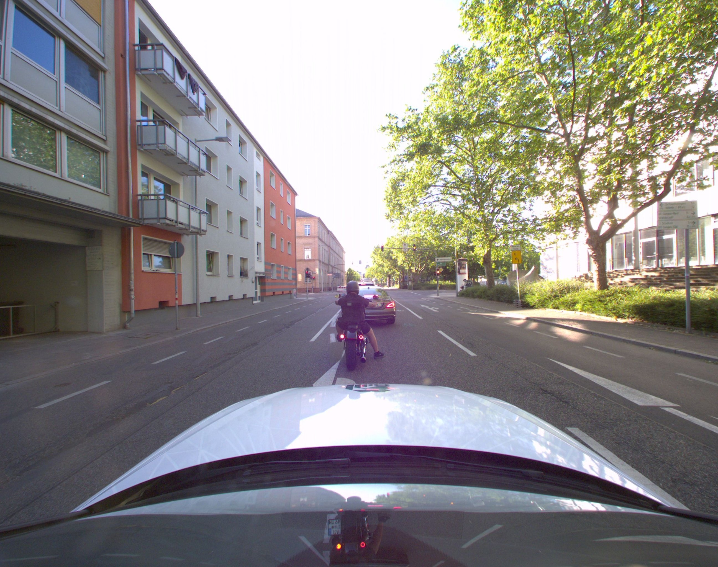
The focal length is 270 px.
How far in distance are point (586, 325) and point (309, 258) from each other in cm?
4963

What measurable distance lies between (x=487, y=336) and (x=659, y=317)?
554 centimetres

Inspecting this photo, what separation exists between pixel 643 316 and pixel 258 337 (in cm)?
1233

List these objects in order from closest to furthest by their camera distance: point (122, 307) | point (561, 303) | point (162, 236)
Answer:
1. point (122, 307)
2. point (162, 236)
3. point (561, 303)

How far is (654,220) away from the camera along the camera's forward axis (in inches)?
284

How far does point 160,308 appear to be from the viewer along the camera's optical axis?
1142 centimetres

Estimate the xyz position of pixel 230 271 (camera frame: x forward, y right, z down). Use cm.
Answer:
(1699, -847, -65)

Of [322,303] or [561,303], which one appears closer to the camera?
[561,303]

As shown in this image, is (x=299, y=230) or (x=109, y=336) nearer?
(x=109, y=336)

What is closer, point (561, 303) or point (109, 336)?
point (109, 336)

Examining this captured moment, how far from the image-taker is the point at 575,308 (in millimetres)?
11530

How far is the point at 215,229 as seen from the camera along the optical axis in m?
15.1

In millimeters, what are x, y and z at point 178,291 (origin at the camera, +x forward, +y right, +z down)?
(12093, -8333, 426)

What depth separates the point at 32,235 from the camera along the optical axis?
744 centimetres

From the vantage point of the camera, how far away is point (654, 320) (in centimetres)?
836

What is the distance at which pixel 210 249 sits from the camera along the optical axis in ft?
47.9

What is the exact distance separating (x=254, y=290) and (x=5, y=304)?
12065mm

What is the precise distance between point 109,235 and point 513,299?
62.9 feet

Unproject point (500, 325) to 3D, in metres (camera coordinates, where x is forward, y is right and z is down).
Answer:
(9.55, 4.84, 1.53)

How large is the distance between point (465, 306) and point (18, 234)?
19547mm

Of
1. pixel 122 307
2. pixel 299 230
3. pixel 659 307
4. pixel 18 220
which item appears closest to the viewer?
pixel 18 220

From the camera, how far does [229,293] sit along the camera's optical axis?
16.5 meters

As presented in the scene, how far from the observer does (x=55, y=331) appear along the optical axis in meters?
9.03
